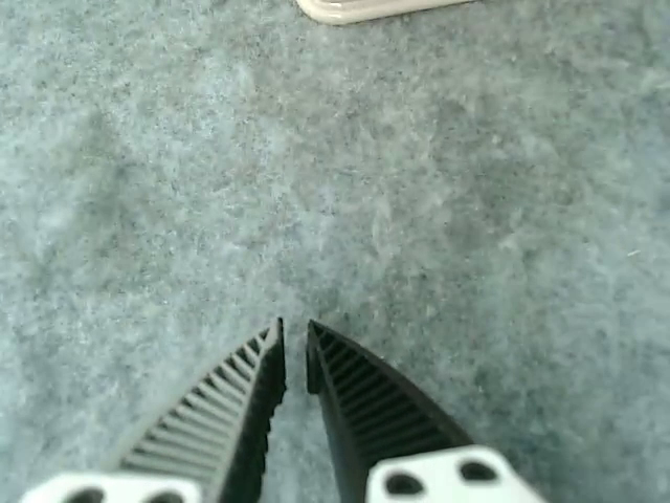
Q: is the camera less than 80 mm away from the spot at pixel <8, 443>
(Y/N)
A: N
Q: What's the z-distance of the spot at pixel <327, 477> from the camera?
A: 140 mm
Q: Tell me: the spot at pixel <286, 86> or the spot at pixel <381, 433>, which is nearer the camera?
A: the spot at pixel <381, 433>
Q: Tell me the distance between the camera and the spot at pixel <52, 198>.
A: 176 mm
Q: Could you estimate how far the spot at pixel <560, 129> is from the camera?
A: 162 mm
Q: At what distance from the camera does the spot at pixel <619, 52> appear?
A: 167 mm
